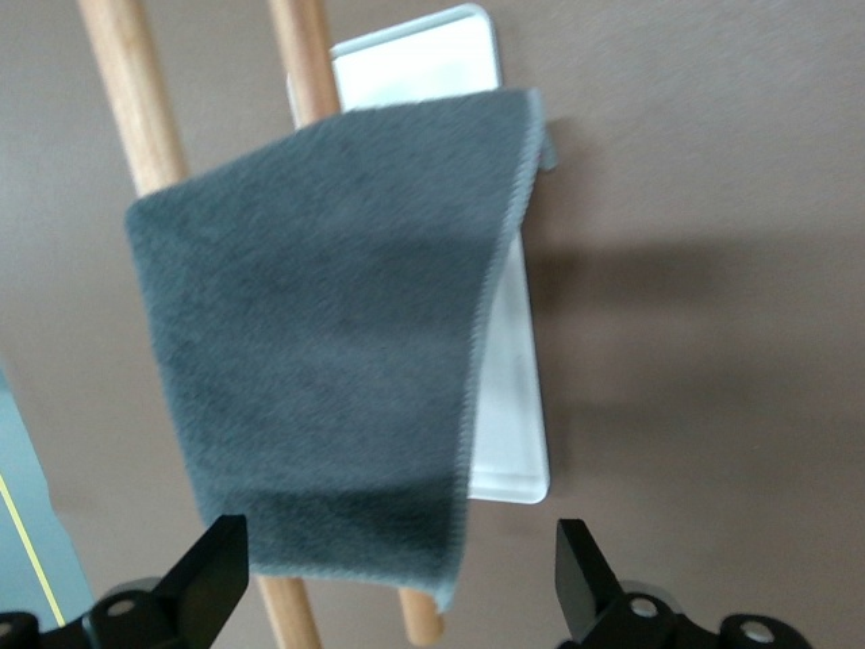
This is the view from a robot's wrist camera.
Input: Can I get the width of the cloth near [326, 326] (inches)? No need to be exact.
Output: 4 in
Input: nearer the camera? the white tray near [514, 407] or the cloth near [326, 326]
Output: the cloth
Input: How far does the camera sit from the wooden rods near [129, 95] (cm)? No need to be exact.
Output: 14 cm
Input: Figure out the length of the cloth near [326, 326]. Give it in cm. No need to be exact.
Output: 14 cm
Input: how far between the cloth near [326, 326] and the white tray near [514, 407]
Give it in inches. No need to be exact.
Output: 6 in
